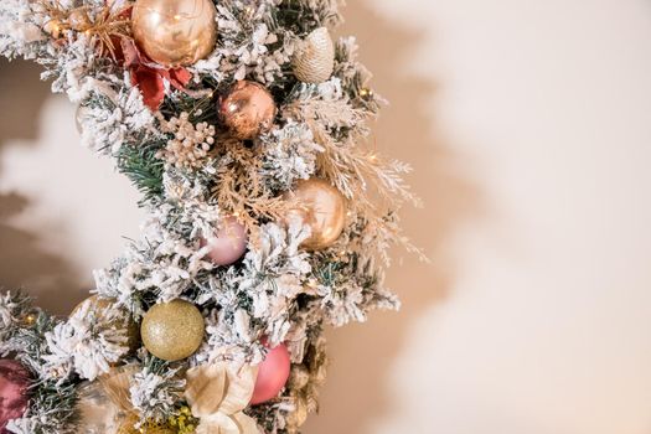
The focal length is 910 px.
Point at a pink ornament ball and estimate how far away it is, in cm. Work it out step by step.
Location: (272, 375)
Opposite edges: (258, 403), (285, 346)
Size in pixels = √((285 - 258)² + (403 - 346)²) = 63 px
True size ≈ 6.2 cm
Distance from the camera = focal length · true size / size in pixels = 910 · 6.2 / 63 = 89.6 cm
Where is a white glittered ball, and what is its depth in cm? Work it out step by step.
Location: (315, 57)
Opposite edges: (308, 82), (324, 27)
Size in pixels = √((324 - 308)² + (82 - 27)²) = 57 px
True size ≈ 5.5 cm
Distance from the camera = focal length · true size / size in pixels = 910 · 5.5 / 57 = 87.8 cm
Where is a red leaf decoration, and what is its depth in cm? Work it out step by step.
Location: (151, 75)
Opposite edges: (120, 45), (185, 89)
Size in pixels = √((185 - 120)² + (89 - 45)²) = 78 px
True size ≈ 7.2 cm
Distance from the camera = focal length · true size / size in pixels = 910 · 7.2 / 78 = 84.0 cm
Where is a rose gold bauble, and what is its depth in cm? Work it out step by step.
Location: (319, 211)
Opposite edges: (308, 180), (330, 244)
Size in pixels = √((330 - 308)² + (244 - 180)²) = 68 px
True size ≈ 6.6 cm
Distance from the camera = focal length · true size / size in pixels = 910 · 6.6 / 68 = 88.3 cm
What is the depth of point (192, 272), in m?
0.827
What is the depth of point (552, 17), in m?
1.132
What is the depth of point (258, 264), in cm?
82.9
